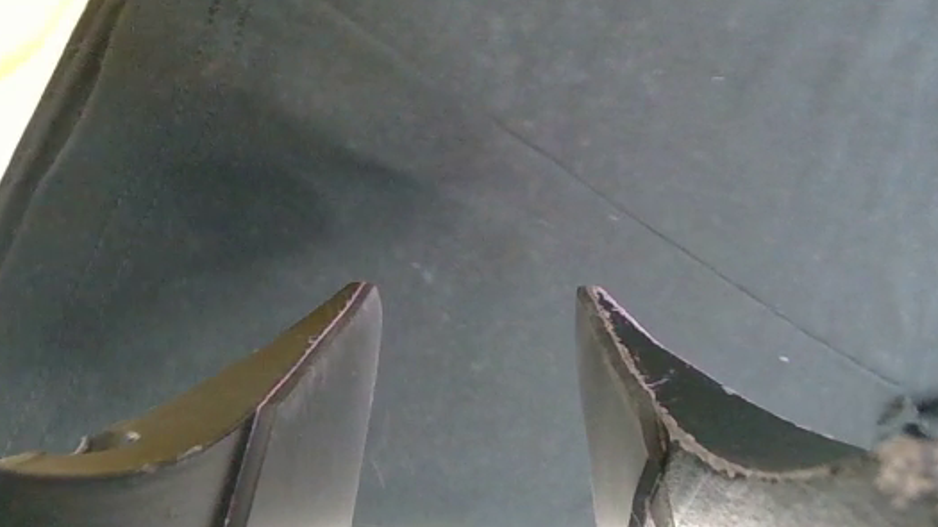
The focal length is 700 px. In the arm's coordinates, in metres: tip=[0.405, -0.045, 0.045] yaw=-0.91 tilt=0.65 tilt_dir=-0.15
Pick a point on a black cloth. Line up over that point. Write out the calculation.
Black cloth: at (694, 33)
Going straight down, the gripper lands at: (410, 229)
Error right in the image ≈ 0.090 m
Error up in the image ≈ 0.042 m
Image right, in the arm's axes = (cos(yaw), sin(yaw)) = (cos(-0.91), sin(-0.91)) = (0.614, -0.790)
Image up, in the arm's axes = (-sin(yaw), cos(yaw)) = (0.790, 0.614)
Move = error right × image right + error up × image up = 0.090 × (0.614, -0.790) + 0.042 × (0.790, 0.614) = (0.088, -0.045) m
Goal = tip + move = (0.405, -0.045) + (0.088, -0.045) = (0.493, -0.090) m
Length of the move = √(0.088² + (-0.045)²) = 0.099 m
Lined up already (within 0.02 m)? 0.099 ≥ 0.02, so no
